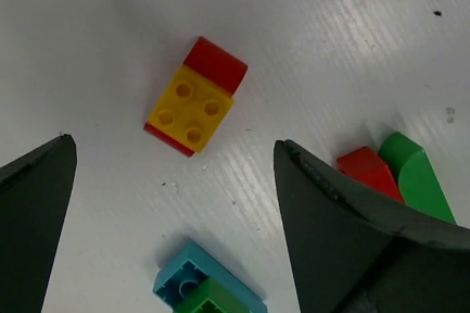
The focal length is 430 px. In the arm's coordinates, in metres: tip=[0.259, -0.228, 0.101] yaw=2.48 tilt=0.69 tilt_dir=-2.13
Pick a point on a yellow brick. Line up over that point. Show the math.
Yellow brick: at (193, 105)
Spot straight below the gripper: (189, 112)
Gap right in the picture ≈ 0.001 m
Gap up in the picture ≈ 0.003 m
Picture right, in the arm's axes = (cos(yaw), sin(yaw)) = (cos(2.48), sin(2.48)) = (-0.789, 0.614)
Picture up, in the arm's axes = (-sin(yaw), cos(yaw)) = (-0.614, -0.789)
Move = gap right * picture right + gap up * picture up = 0.001 * (-0.789, 0.614) + 0.003 * (-0.614, -0.789) = (-0.003, -0.002) m
Goal = tip + move = (0.259, -0.228) + (-0.003, -0.002) = (0.256, -0.230) m
Length of the move = sqrt((-0.003)^2 + (-0.002)^2) = 0.004 m
Lined up to begin with (within 0.02 m)? 0.004 < 0.02, so yes
